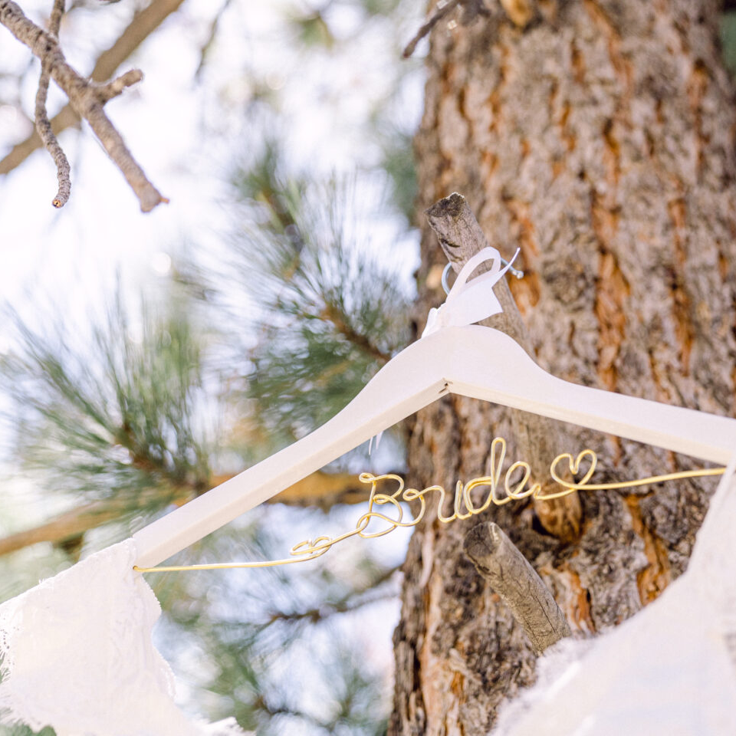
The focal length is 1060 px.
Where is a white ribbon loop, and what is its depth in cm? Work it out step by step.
Location: (471, 294)
Edges: (424, 336), (516, 251)
Size in pixels = √((516 − 424)² + (336 − 251)²) = 125 px
Actual size ≈ 7.2 cm
Distance from the camera = focal length × actual size ÷ size in pixels = 1060 × 7.2 ÷ 125 = 61.1 cm
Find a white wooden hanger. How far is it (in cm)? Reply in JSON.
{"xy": [429, 381], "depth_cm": 58.8}
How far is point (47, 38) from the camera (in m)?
0.649
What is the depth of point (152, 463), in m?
0.869
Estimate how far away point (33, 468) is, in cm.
86.7
